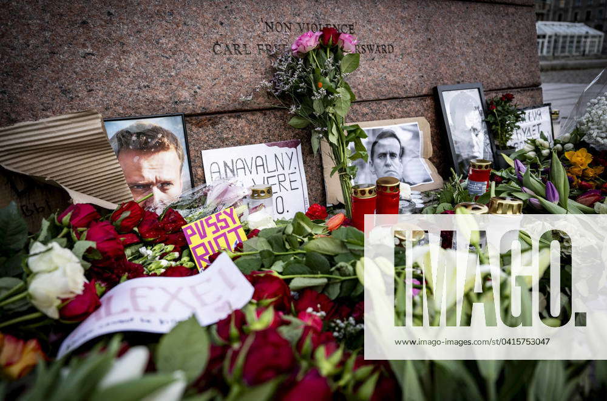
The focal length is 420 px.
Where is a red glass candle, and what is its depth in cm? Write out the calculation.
Location: (362, 204)
Opposite edges: (358, 229), (366, 184)
Span in pixels = √((366 - 358)² + (229 - 184)²) = 46 px
Physical span ≈ 9.9 cm
Distance from the camera = focal length · physical span / span in pixels = 420 · 9.9 / 46 = 90.4 cm
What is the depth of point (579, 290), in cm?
68.3
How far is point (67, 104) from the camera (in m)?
1.006
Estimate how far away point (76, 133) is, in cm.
82.6
